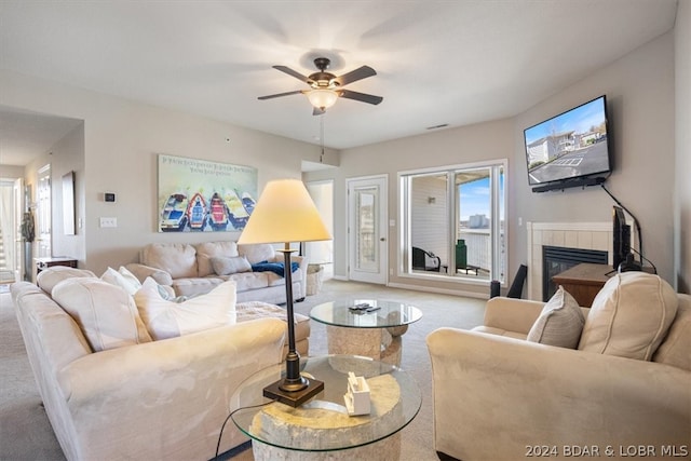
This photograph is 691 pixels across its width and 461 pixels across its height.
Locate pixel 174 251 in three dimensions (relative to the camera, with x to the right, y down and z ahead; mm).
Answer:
(-2122, 254, 4188)

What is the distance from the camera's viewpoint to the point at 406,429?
1.88 metres

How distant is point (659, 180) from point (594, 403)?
2.57 metres

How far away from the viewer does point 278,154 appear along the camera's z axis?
5781 millimetres

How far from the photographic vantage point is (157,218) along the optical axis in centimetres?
434

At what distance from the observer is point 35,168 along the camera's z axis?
6328 millimetres

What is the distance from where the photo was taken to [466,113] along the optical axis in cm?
465

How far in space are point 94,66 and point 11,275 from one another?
6.39m

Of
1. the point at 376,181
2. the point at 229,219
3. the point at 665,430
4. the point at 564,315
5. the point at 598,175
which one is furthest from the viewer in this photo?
the point at 376,181

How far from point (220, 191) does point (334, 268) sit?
9.93 feet

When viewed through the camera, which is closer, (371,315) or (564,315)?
(564,315)

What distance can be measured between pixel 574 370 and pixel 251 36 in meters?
2.95

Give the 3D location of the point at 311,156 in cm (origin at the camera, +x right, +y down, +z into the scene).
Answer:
(-64, -141, 638)

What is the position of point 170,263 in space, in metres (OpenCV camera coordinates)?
(-2.12, 0.40, 4.07)

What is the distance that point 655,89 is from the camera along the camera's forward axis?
276cm

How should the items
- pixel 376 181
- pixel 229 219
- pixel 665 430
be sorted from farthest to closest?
pixel 376 181
pixel 229 219
pixel 665 430

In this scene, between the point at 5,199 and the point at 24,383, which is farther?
the point at 5,199

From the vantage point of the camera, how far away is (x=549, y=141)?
3.75m

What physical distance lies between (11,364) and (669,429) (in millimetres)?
4098

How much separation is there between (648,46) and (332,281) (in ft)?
18.1

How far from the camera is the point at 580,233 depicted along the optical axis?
3588 millimetres

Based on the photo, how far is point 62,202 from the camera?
183 inches

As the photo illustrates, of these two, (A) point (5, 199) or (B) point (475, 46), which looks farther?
(A) point (5, 199)
